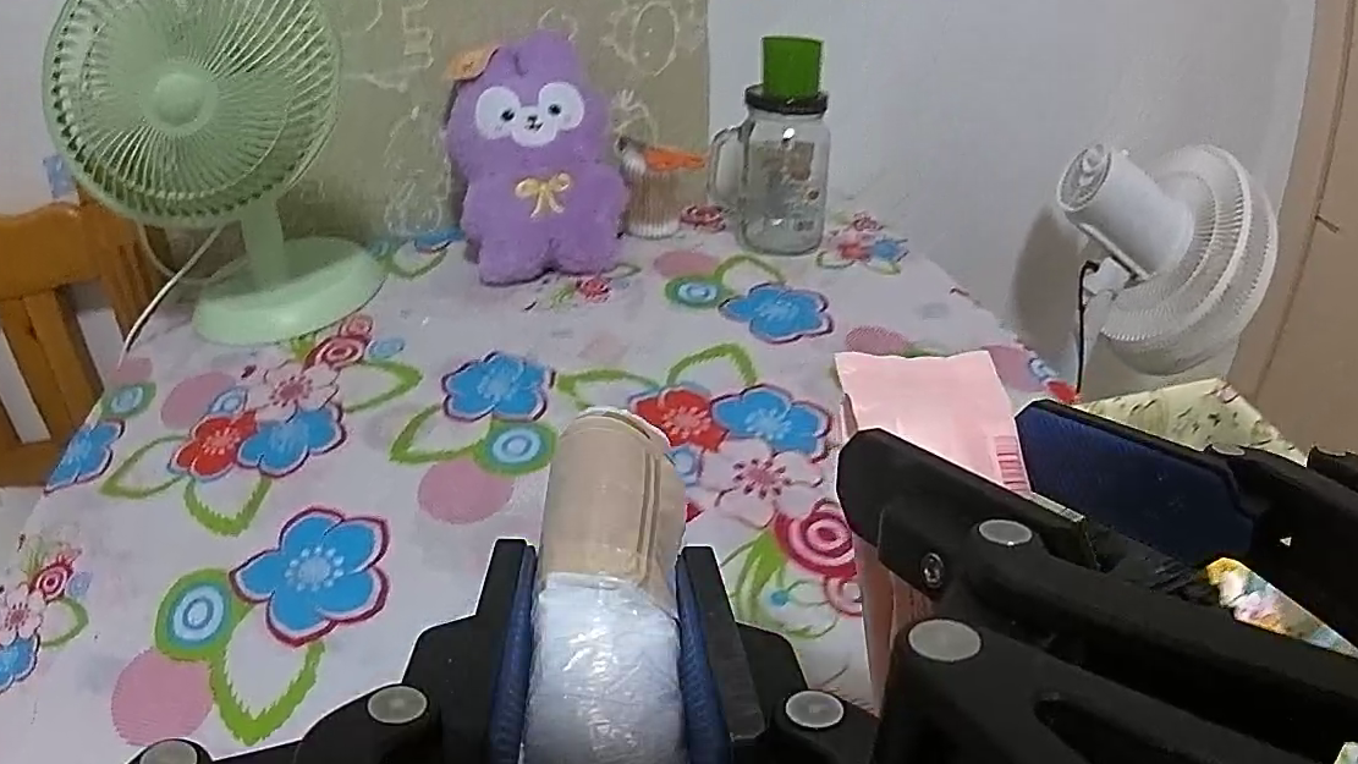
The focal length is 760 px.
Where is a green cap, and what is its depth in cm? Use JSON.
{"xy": [787, 58], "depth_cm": 56.5}
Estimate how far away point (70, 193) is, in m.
0.609
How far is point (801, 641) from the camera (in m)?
0.310
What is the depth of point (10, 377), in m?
0.693
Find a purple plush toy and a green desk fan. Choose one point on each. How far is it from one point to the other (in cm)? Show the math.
Purple plush toy: pixel (529, 124), depth ≈ 59.7 cm
Green desk fan: pixel (191, 58), depth ≈ 39.9 cm
Gap across the image ≈ 20.2 cm
Depth gap = 59.7 - 39.9 = 19.8 cm
Straight-line distance = sqrt(gap across the image^2 + depth gap^2) = sqrt(20.2^2 + 19.8^2) = 28.3 cm
